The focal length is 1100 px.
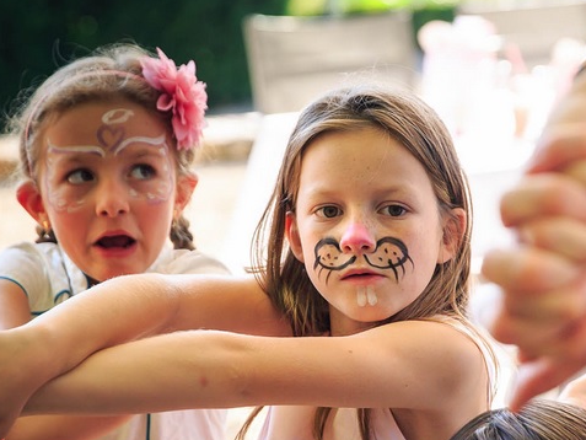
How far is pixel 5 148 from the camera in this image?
735cm

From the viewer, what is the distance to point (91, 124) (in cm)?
174

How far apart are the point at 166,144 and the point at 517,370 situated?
1084 mm

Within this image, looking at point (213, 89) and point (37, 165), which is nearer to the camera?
point (37, 165)

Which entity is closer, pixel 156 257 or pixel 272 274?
pixel 272 274

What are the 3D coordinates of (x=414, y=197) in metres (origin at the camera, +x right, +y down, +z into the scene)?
(0.16, -0.03, 1.41)

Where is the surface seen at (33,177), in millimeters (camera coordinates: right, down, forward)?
(-430, -71, 1850)

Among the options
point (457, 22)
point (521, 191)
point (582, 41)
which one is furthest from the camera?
point (582, 41)

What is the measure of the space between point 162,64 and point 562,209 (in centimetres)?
121

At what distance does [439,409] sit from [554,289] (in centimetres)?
71

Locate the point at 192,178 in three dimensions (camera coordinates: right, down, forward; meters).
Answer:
(-0.17, -0.07, 1.88)

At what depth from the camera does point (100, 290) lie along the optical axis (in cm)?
122

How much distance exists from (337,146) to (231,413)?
165 centimetres

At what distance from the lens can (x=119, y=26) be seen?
827 centimetres

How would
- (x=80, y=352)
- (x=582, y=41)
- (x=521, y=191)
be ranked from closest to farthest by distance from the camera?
(x=521, y=191) → (x=80, y=352) → (x=582, y=41)

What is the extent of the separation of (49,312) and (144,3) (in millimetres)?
7396

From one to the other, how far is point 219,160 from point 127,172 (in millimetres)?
5640

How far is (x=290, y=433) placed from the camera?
152 centimetres

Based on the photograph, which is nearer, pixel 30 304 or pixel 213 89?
pixel 30 304

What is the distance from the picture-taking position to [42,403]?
3.63 feet

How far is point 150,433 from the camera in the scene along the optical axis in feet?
5.65

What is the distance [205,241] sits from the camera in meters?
5.91

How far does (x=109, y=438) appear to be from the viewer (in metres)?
1.70
